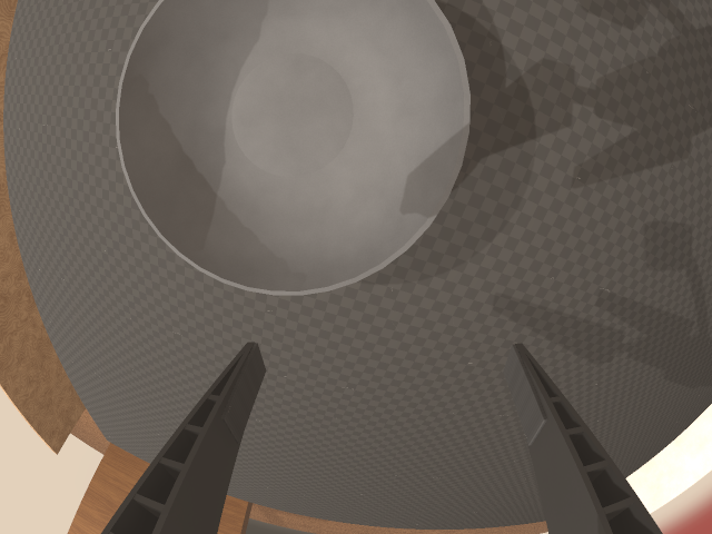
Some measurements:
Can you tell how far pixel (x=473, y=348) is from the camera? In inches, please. The picture puts pixel (x=473, y=348) at a depth of 10.5 inches.
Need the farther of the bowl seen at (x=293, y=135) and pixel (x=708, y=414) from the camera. Of the pair the bowl seen at (x=293, y=135) and pixel (x=708, y=414), the one farther out is pixel (x=708, y=414).
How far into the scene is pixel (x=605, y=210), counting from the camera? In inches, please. The estimated depth of pixel (x=605, y=210) from the camera is 7.5 inches.
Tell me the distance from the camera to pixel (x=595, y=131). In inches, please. From where the picture was taken, pixel (x=595, y=131) is about 6.4 inches away.
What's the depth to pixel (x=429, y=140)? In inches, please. From the lens, pixel (x=429, y=140) is about 6.2 inches away.
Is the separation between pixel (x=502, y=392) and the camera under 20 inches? Yep.
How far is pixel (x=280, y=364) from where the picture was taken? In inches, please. The depth at pixel (x=280, y=364) is 11.7 inches.
